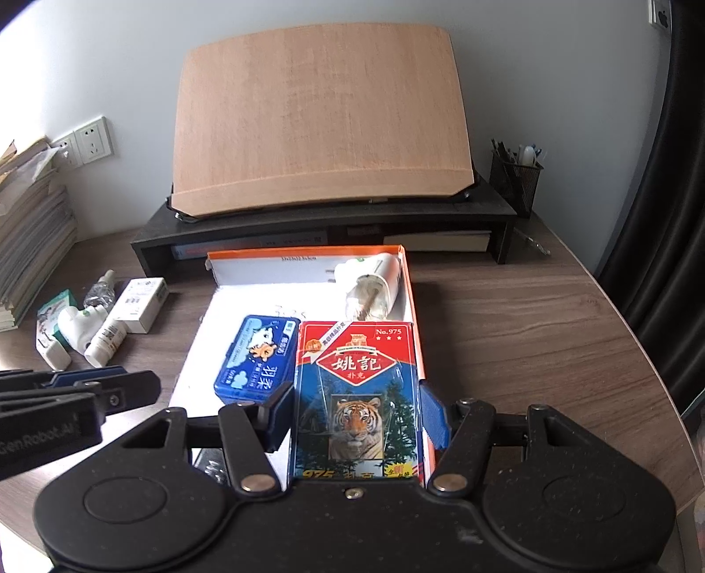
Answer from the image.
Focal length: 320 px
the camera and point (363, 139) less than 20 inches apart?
yes
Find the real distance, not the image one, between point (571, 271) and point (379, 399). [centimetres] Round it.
Around 41 centimetres, point to point.
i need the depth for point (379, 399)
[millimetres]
127 millimetres.
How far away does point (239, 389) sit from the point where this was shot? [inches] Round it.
9 inches.
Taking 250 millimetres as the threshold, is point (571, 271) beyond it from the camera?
yes
